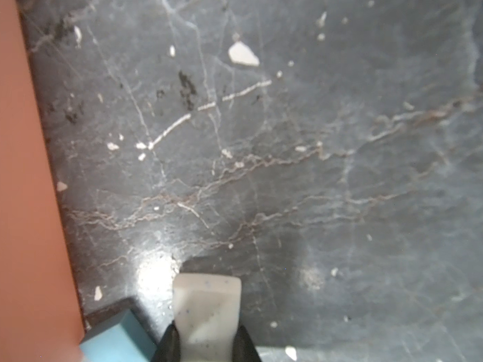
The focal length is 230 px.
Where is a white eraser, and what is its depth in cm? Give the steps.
Location: (205, 294)
Edge pixels: (178, 331), (234, 335)
Size in pixels = sqrt((234 - 178)^2 + (335 - 331)^2) = 56 px
True size: about 2.2 cm
Depth = focal length * true size / size in pixels = 230 * 2.2 / 56 = 9.0 cm
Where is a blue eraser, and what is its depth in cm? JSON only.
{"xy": [116, 344], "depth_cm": 9.6}
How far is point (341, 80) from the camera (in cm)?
6.8
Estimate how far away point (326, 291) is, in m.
0.087
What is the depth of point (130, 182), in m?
0.085
